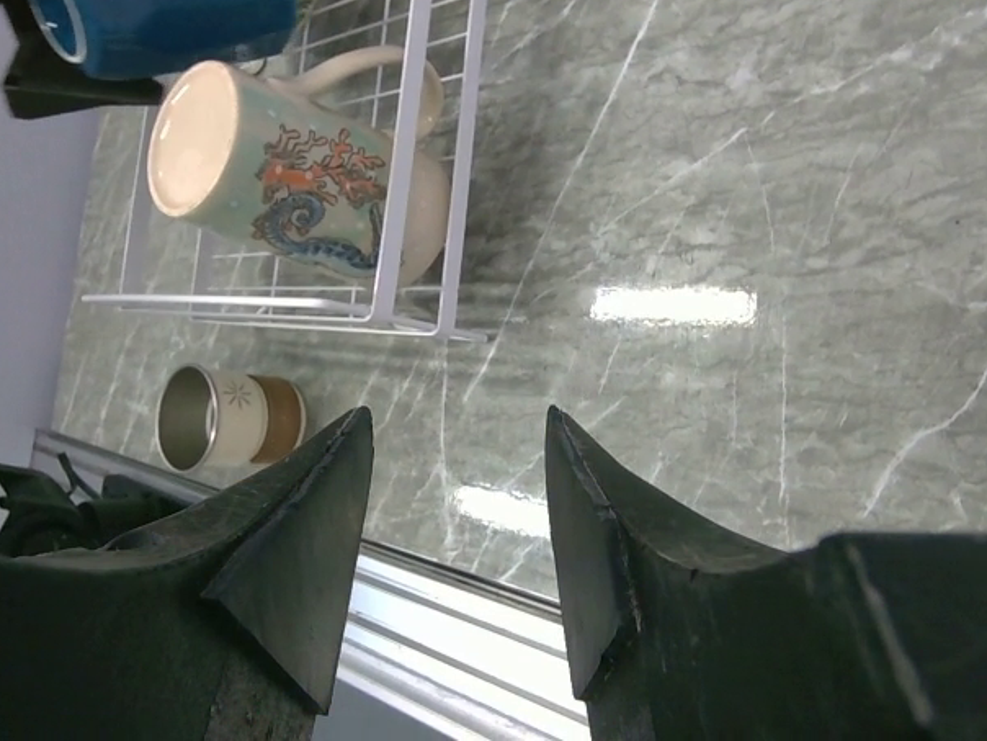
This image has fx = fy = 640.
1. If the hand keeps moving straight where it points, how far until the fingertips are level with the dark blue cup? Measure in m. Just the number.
0.225
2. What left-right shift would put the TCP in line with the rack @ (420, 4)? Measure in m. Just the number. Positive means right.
-0.027
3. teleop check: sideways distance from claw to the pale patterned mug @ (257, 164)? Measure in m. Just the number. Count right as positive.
-0.094
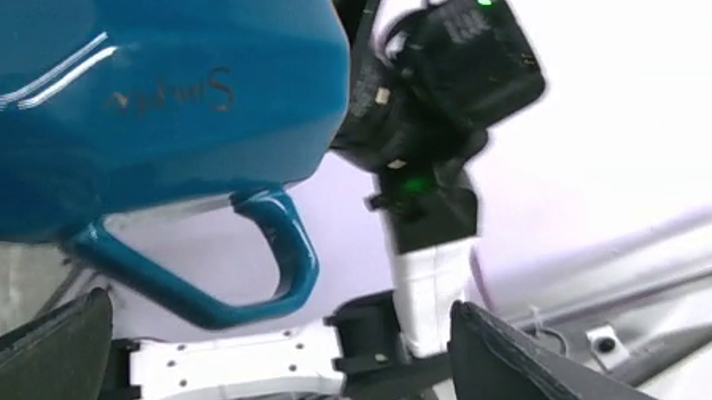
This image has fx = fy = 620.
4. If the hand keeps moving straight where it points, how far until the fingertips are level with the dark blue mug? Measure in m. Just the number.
0.021
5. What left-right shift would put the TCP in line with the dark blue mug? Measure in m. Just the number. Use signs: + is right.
-0.046
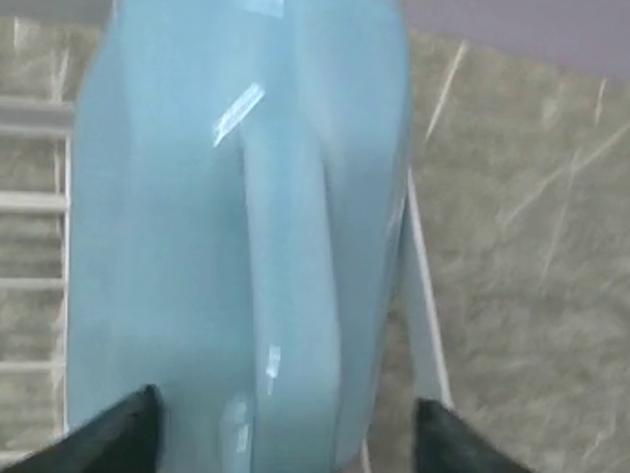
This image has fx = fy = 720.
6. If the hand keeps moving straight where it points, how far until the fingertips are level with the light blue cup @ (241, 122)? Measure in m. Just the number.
0.031
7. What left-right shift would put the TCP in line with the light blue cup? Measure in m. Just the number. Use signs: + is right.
-0.008
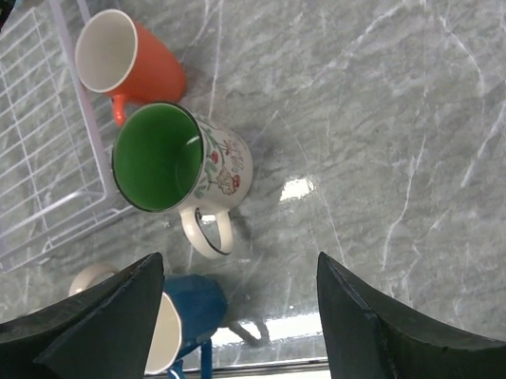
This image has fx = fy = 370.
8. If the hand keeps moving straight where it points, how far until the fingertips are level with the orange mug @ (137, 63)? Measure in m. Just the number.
0.267
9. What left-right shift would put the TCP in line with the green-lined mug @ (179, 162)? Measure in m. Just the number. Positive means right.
-0.081
